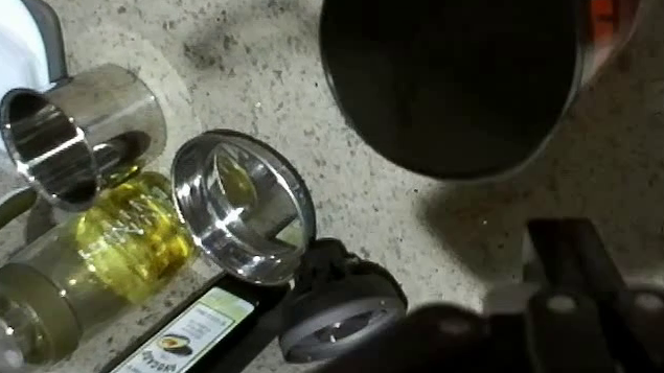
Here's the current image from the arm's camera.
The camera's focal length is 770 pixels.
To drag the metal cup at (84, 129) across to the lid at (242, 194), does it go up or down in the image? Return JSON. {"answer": "down"}
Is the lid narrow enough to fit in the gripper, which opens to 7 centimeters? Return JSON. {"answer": false}
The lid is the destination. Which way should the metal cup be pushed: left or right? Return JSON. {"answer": "right"}
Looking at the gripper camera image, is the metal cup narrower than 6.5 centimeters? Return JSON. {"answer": false}
